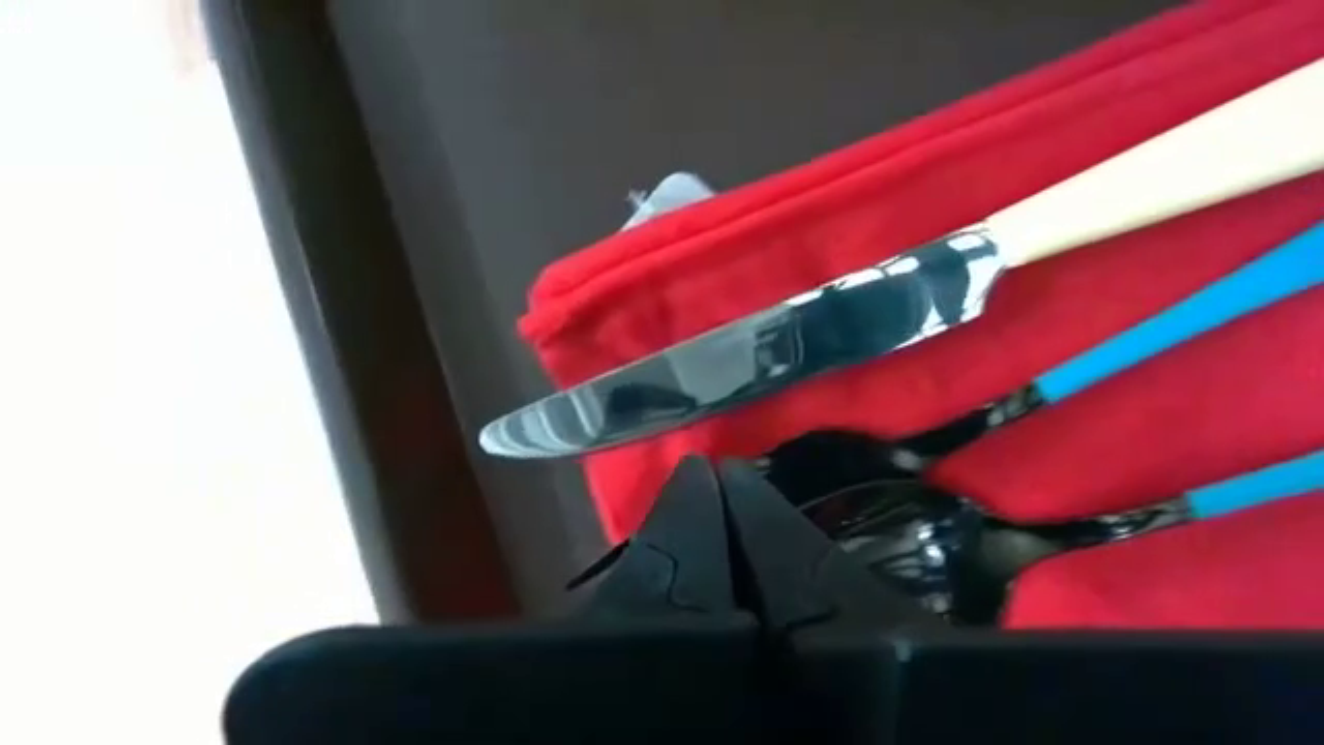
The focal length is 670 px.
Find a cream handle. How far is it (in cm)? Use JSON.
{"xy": [1248, 145], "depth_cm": 10.7}
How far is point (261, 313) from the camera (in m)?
0.18
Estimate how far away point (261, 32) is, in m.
0.17
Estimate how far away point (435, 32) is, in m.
0.16
